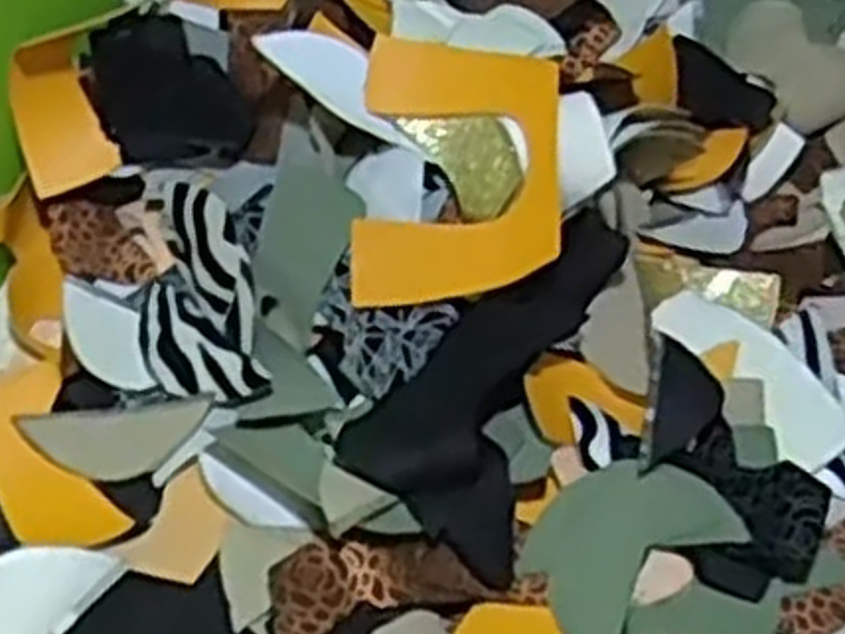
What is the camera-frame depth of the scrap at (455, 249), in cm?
75.2
